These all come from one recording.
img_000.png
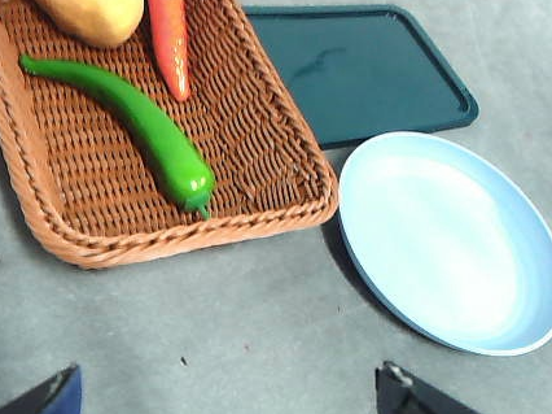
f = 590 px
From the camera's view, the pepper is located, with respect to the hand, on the left.
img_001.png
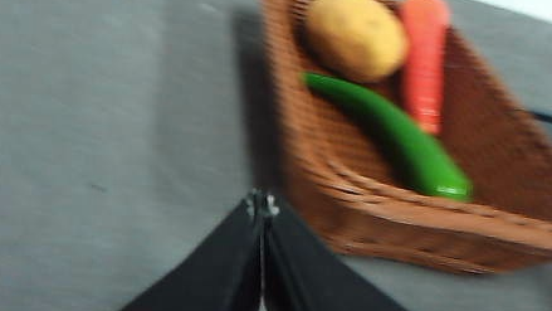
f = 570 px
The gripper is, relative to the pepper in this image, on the left.
